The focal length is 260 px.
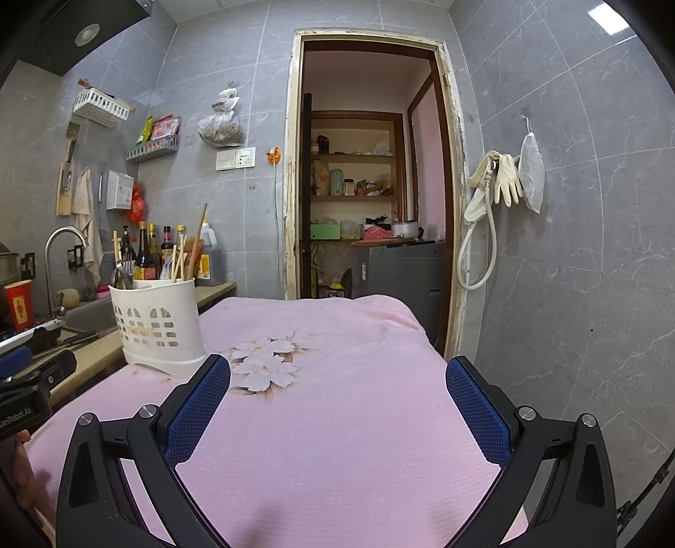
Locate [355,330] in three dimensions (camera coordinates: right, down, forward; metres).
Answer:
(0.038, 0.092, 0.480)

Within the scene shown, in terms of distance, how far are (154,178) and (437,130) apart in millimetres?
1657

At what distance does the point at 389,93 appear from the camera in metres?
1.91

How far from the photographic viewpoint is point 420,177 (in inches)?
73.11

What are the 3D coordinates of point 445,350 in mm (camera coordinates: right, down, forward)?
(523, 325, 1124)

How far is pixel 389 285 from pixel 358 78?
182.5 centimetres

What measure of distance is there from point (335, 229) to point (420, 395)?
6.373 feet

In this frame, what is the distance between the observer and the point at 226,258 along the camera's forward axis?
3.199 feet

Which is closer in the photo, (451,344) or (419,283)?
(451,344)

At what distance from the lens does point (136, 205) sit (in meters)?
0.84

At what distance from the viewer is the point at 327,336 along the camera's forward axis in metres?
0.46

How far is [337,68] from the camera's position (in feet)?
5.27

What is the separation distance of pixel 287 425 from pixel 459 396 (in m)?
0.19

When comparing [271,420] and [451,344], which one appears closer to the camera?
[271,420]

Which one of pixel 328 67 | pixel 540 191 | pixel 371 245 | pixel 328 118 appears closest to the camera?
pixel 540 191

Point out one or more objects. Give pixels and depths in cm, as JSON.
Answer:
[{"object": "holder", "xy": [158, 325], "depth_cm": 28.2}]

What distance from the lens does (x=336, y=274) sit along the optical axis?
2.33 metres

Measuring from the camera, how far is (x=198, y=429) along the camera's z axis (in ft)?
0.24
